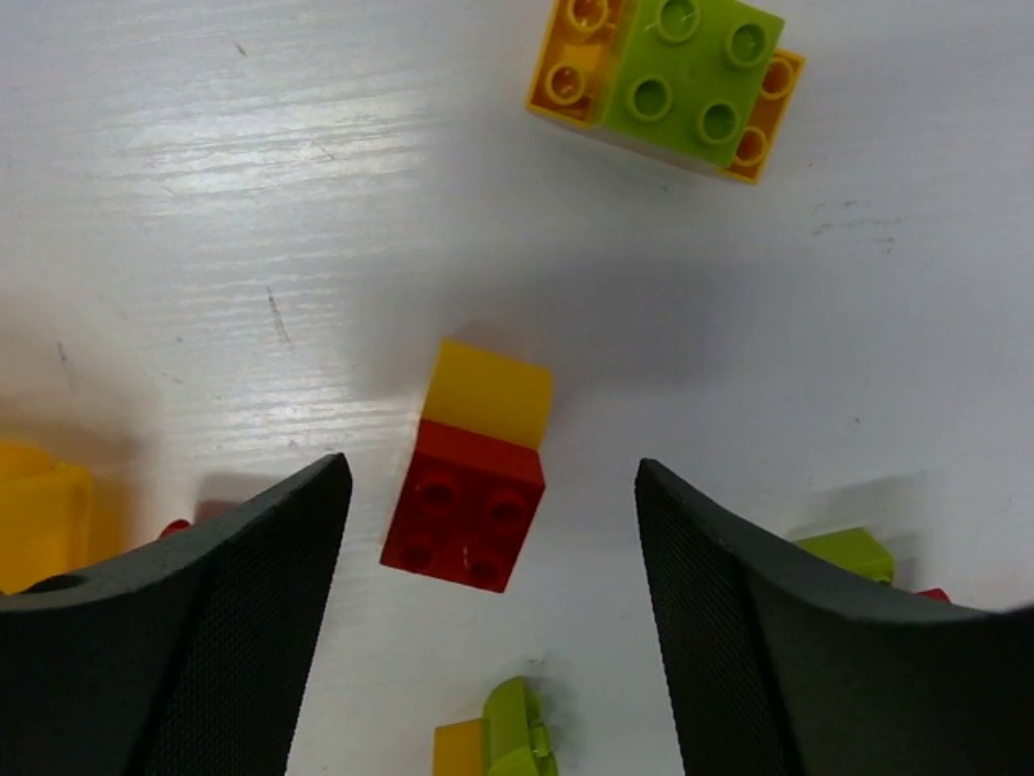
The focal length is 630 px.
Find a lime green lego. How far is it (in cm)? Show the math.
Location: (684, 88)
Endpoints: (616, 46), (758, 94)
Apparent size = sqrt((758 - 616)**2 + (94 - 46)**2) = 150 px
Actual size ~ 3.2 cm
Distance from the camera = focal length * actual size / apparent size = 630 * 3.2 / 150 = 13.4 cm
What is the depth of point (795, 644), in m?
0.065
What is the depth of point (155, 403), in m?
0.191
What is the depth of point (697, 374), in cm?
19.9
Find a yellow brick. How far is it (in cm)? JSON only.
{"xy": [458, 742], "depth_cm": 23.4}
